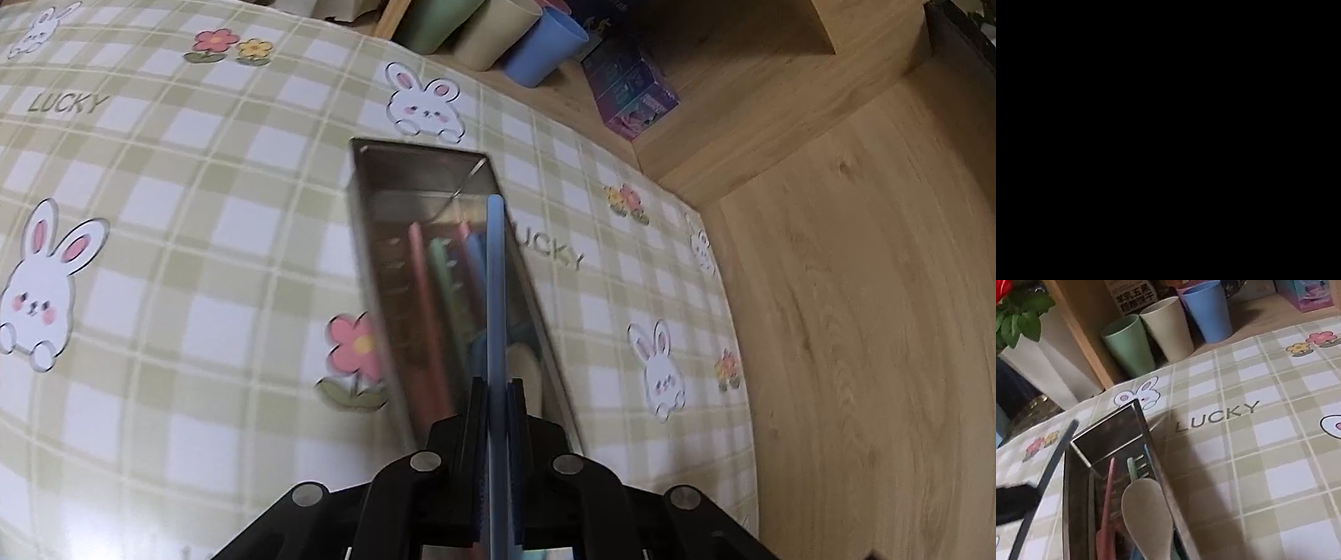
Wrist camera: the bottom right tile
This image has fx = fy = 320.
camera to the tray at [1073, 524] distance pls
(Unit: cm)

24.4 centimeters

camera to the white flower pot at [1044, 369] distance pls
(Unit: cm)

52.5 centimeters

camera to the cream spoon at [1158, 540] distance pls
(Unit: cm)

20.4 centimeters

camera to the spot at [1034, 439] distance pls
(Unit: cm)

53.8 centimeters

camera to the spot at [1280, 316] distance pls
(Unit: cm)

55.9 centimeters

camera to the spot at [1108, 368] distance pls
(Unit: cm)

52.1 centimeters

